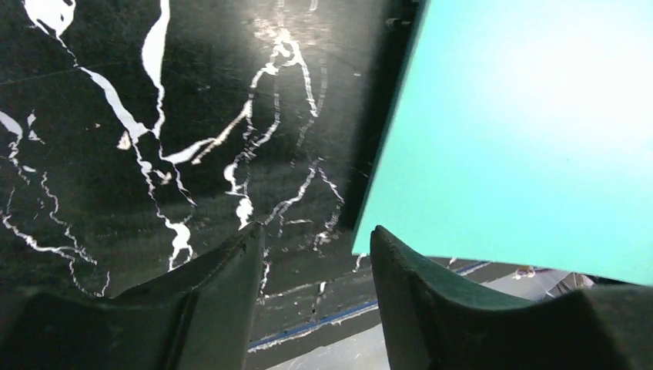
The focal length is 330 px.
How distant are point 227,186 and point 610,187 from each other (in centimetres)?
22.3

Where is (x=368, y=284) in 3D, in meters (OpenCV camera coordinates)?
(0.043, 0.087, 0.301)

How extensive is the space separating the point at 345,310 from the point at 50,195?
253mm

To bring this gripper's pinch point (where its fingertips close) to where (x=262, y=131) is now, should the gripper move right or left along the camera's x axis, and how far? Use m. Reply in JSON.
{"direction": "left", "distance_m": 0.023}

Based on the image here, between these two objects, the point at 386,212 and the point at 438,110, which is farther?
the point at 386,212

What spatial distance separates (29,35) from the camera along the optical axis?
94 mm

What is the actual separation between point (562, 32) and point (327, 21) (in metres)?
0.105

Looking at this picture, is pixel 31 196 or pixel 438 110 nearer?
pixel 31 196

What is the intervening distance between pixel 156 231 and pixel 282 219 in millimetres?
65

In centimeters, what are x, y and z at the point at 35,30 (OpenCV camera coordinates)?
(-8.1, -4.5, 9.4)

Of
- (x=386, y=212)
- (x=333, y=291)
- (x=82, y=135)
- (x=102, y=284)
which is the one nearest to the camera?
(x=82, y=135)

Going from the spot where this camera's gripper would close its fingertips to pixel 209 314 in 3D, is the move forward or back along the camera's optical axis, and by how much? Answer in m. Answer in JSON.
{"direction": "back", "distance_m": 0.069}

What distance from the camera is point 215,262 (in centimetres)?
9.6

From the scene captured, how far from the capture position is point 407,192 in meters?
0.197

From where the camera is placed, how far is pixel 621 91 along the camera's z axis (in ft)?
0.530

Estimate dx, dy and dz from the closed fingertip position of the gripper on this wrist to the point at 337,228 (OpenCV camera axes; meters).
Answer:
(0.014, 0.009, 0.072)

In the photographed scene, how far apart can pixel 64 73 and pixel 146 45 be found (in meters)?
0.026

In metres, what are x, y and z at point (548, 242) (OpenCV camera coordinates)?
(0.160, 0.038, 0.230)

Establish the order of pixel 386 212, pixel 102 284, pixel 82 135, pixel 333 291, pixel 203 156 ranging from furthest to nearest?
pixel 333 291
pixel 386 212
pixel 102 284
pixel 203 156
pixel 82 135

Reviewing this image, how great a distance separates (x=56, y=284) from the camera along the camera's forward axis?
152mm

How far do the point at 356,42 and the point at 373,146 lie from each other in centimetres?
6.1

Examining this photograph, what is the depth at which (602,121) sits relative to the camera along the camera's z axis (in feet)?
0.555

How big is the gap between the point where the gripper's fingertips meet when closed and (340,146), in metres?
0.048

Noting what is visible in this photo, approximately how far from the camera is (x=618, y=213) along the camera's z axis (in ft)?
0.709

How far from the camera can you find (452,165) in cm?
18.6

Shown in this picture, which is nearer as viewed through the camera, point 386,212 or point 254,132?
point 254,132

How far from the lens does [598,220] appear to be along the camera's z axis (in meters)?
0.221
